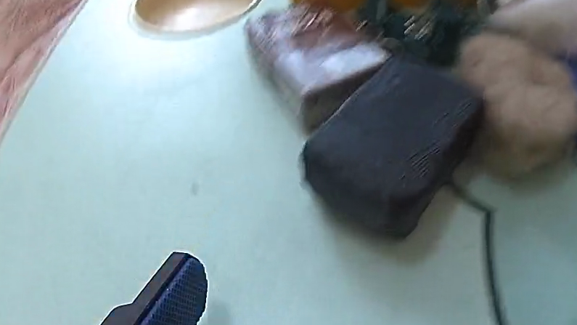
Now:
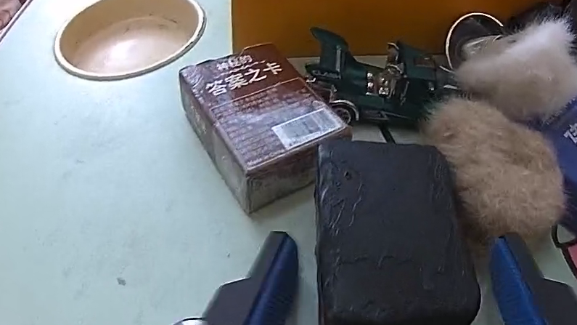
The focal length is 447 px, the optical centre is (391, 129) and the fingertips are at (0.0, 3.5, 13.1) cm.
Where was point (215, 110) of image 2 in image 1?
[276, 50]
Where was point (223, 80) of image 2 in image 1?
[282, 26]
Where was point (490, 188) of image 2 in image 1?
[507, 104]
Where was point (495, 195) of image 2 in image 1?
[511, 110]
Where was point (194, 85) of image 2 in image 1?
[257, 33]
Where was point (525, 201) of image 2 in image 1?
[538, 115]
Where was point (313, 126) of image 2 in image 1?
[361, 58]
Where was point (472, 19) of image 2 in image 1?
out of view
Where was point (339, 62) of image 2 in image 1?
[381, 10]
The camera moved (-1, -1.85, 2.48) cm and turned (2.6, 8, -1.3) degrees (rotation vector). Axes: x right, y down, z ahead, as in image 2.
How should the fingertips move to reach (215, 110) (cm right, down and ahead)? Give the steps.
In image 1: (276, 50)
Lens distortion: small
With the camera's turn undone = (276, 50) rotated by (-2.6, -8, 1.3) degrees = (209, 64)
Shift in y = 64 - 110 = -46 px
Pixels from centre = 64 - 129 = -65 px
Depth = (focal length * move down - pixels from centre * move ahead) / shift = (447 * (-1.85) - (-65) * 2.48) / (-46) = (-826.95 - (-161.2)) / (-46) = -665.75 / (-46) = 14.5 cm
Right of the camera ≈ -6.0 cm
Down from the camera ≈ -0.7 cm
From the fingertips = (right, down, depth) - fingertips = (-6.0, -0.7, 14.5) - (0.0, 3.5, 13.1) = (-6.0, -4.2, 1.4) cm
If I closed now, would that point be between the fingertips? no
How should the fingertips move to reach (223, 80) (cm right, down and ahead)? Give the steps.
In image 1: (282, 26)
Lens distortion: small
With the camera's turn undone = (282, 26) rotated by (-2.6, -8, 1.3) degrees = (217, 40)
Shift in y = 40 - 80 = -40 px
Pixels from centre = 40 - 129 = -89 px
Depth = (focal length * move down - pixels from centre * move ahead) / shift = (447 * (-1.85) - (-89) * 2.48) / (-40) = (-826.95 - (-220.72)) / (-40) = -606.23 / (-40) = 15.2 cm
Right of the camera ≈ -6.0 cm
Down from the camera ≈ -1.8 cm
From the fingertips = (right, down, depth) - fingertips = (-6.0, -1.8, 15.2) - (0.0, 3.5, 13.1) = (-6.0, -5.3, 2.1) cm
If I closed now, would that point be between the fingertips? no
